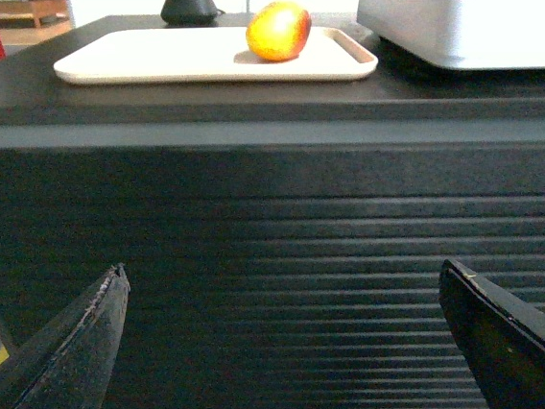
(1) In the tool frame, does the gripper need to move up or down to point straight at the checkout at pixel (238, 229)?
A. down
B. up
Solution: A. down
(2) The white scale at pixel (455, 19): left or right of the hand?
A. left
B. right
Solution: B. right
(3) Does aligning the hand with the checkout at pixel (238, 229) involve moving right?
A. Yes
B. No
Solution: B. No
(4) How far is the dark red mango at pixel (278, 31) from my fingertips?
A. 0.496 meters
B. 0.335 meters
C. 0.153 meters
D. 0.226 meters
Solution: B. 0.335 meters
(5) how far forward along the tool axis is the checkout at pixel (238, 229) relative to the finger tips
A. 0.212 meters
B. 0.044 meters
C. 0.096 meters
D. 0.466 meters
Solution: A. 0.212 meters
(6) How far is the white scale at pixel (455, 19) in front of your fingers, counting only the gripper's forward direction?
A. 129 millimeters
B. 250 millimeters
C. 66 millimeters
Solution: B. 250 millimeters
